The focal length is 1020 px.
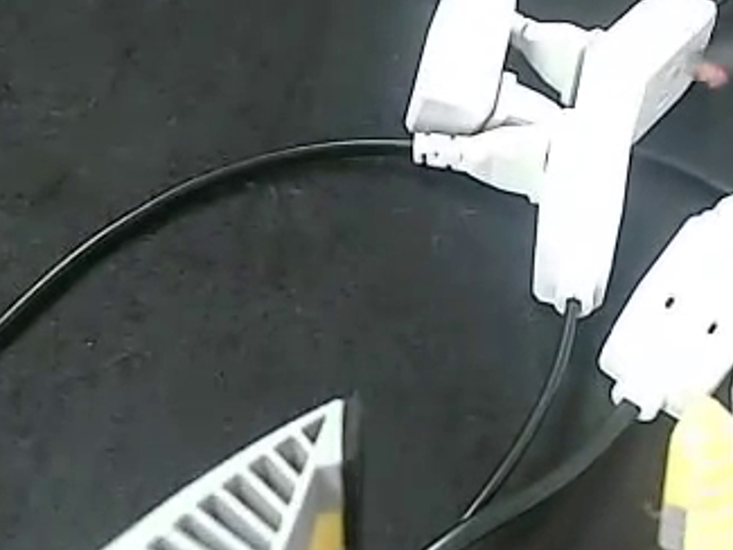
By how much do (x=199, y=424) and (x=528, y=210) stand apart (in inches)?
4.21

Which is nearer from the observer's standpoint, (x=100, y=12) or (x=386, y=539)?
(x=386, y=539)

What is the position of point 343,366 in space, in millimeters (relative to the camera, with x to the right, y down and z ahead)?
(-6, 23, 255)

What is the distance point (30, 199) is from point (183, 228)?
0.135 ft

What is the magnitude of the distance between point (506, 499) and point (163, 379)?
0.086 metres

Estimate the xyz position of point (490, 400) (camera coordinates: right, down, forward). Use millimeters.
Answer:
(31, 31, 253)

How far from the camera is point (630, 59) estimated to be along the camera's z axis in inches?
11.01

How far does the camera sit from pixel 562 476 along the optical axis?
0.232 meters

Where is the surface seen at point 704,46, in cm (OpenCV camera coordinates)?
(10.1, -6.8, 30.2)

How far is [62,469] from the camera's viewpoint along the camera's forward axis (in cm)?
23.8

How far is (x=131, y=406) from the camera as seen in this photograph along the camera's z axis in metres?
0.246

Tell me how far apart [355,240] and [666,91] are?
0.102 m

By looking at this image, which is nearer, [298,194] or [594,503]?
[594,503]

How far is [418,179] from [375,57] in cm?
4.7

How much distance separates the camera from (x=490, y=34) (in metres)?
0.277

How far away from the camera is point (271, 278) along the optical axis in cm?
26.7

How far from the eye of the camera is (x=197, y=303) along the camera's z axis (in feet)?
0.859

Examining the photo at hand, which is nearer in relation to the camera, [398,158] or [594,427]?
[594,427]

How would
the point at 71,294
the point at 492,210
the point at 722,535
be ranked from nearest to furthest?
1. the point at 722,535
2. the point at 71,294
3. the point at 492,210

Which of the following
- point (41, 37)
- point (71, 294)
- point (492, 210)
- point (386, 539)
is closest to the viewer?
point (386, 539)

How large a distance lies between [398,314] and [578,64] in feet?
0.301

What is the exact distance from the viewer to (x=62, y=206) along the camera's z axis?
27.5 centimetres

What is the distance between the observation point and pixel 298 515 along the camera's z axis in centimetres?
10.4
